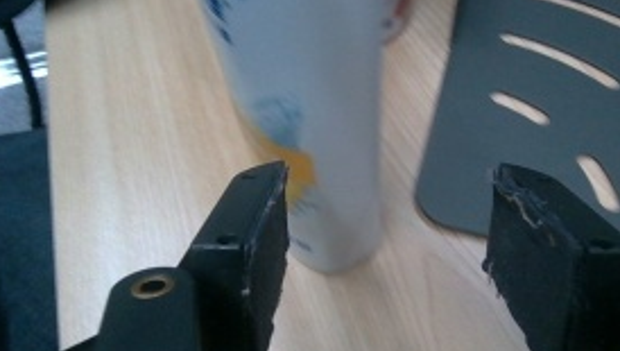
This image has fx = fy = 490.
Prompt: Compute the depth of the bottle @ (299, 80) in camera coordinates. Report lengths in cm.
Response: 10.4 cm

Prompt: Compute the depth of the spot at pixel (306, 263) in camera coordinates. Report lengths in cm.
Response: 17.0 cm

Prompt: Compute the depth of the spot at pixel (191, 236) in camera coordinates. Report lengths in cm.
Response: 18.7 cm

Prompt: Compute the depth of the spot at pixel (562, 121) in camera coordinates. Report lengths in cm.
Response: 19.9 cm

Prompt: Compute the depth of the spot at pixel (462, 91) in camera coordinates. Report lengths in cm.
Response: 21.4 cm

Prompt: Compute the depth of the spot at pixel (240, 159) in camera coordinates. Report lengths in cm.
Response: 20.6 cm

